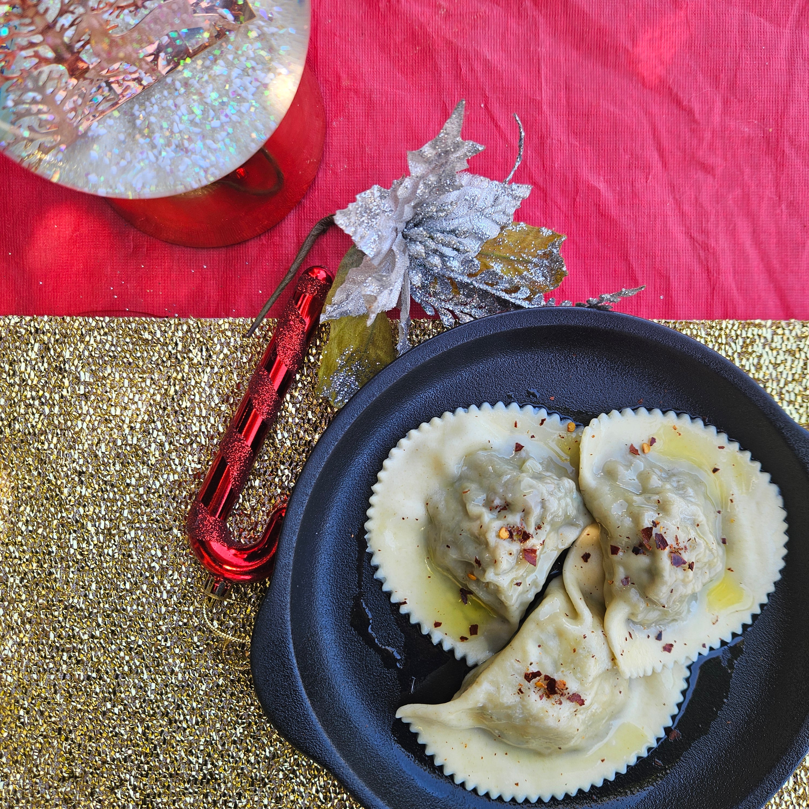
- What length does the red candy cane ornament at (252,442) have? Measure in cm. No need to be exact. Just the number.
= 13
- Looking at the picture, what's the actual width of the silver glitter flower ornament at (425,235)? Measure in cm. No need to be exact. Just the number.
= 7
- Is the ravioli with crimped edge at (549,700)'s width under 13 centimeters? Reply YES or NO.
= YES
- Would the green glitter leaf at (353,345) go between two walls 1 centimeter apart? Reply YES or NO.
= NO
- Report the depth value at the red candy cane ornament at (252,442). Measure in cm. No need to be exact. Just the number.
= 31
